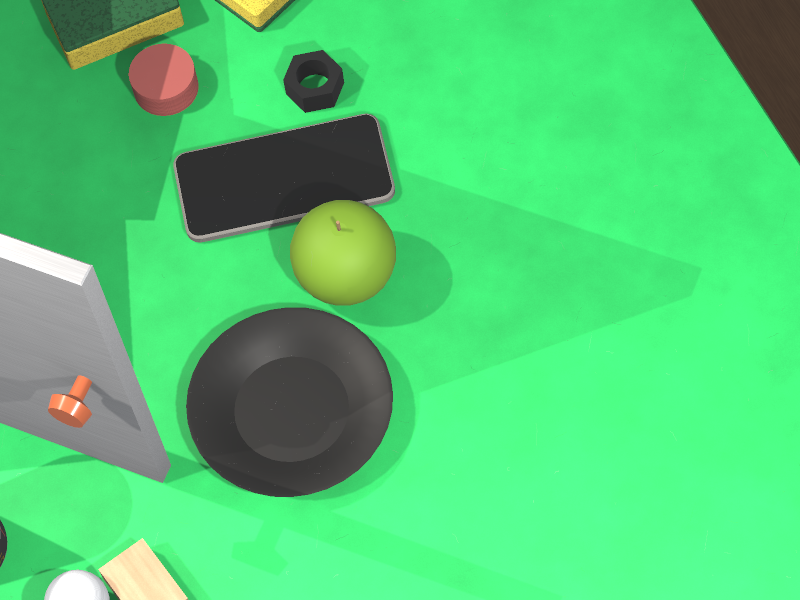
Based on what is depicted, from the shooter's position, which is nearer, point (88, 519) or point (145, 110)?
point (88, 519)

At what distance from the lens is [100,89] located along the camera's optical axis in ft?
5.450

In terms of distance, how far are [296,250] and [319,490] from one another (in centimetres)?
16.9

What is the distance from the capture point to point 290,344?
1548 millimetres

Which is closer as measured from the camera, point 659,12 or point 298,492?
point 298,492

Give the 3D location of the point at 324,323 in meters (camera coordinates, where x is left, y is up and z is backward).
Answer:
(0.053, -0.016, -1.545)

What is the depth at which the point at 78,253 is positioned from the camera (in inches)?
62.97

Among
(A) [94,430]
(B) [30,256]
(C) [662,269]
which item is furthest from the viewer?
(C) [662,269]

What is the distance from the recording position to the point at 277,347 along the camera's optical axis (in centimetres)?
154.8

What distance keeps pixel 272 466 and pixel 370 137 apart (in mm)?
266

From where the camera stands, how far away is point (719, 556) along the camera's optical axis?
1468 mm

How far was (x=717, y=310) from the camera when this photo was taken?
5.084 feet

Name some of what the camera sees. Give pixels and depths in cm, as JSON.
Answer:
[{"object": "nut", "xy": [309, 68], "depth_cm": 164.8}, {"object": "phone", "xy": [281, 176], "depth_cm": 160.9}]

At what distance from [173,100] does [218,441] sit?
0.902 ft

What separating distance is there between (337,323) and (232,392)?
8.7cm

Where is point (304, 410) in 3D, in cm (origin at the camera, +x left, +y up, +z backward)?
(6.6, -7.6, -152.9)

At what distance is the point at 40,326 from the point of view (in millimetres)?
1333

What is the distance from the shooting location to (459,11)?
1674 millimetres
